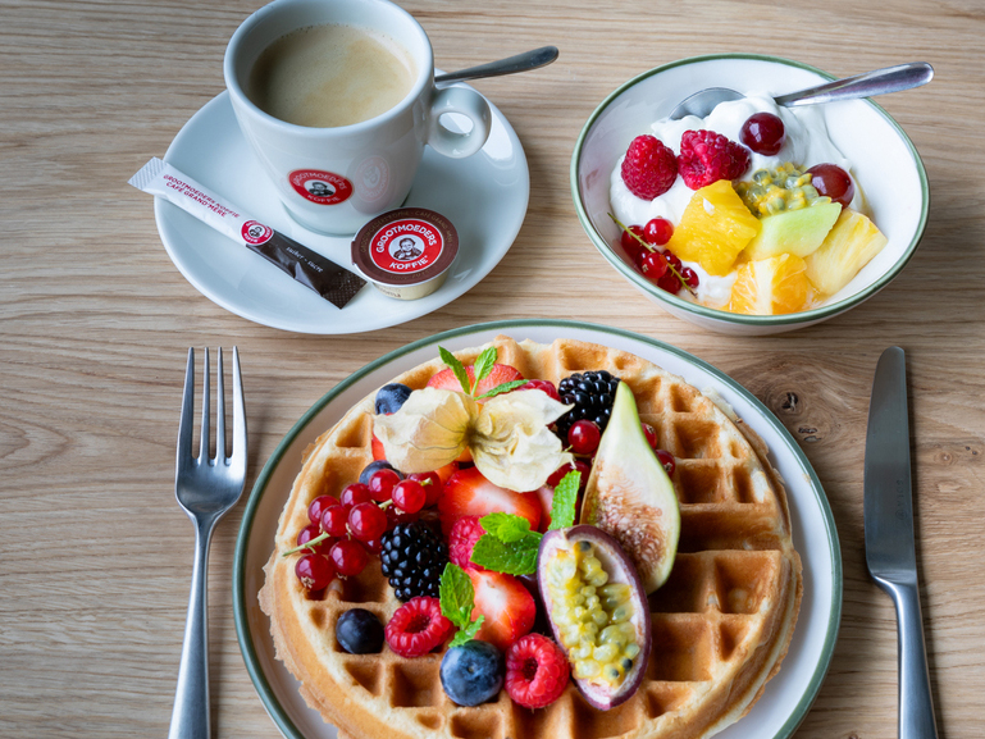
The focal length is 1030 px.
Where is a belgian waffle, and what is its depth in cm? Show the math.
Location: (562, 737)
Edge pixels: (305, 698), (789, 537)
Apparent size = √((789 − 305)² + (698 − 537)²) = 510 px
Real size ≈ 17.1 cm
Distance from the camera = focal length × real size / apparent size = 1030 × 17.1 / 510 = 34.5 cm
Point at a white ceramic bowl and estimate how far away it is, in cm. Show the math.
Location: (775, 77)
Edge pixels: (578, 141), (926, 208)
Apparent size = √((926 − 578)² + (208 − 141)²) = 354 px
Real size ≈ 15.7 cm
Distance from the camera = focal length × real size / apparent size = 1030 × 15.7 / 354 = 45.7 cm
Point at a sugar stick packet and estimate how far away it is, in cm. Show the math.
Location: (250, 232)
Edge pixels: (142, 168), (355, 293)
Apparent size = √((355 − 142)² + (293 − 168)²) = 247 px
Real size ≈ 10.4 cm
Distance from the camera = focal length × real size / apparent size = 1030 × 10.4 / 247 = 43.4 cm
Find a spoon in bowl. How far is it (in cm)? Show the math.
Location: (822, 91)
Edge pixels: (669, 117), (933, 76)
Apparent size = √((933 − 669)² + (117 − 76)²) = 267 px
Real size ≈ 11.8 cm
Distance from the camera = focal length × real size / apparent size = 1030 × 11.8 / 267 = 45.5 cm
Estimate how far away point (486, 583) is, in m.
0.33
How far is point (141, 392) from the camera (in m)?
0.41
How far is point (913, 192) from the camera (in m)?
0.44
